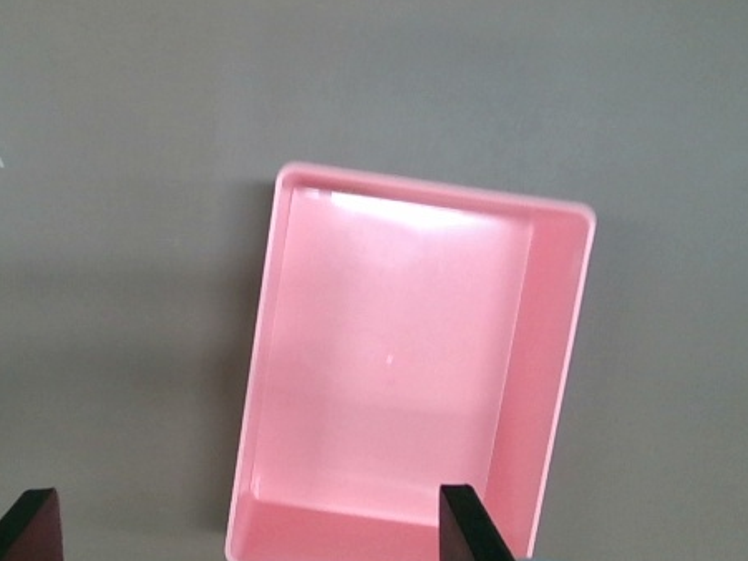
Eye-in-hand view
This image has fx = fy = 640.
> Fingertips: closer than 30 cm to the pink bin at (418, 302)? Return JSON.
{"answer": false}
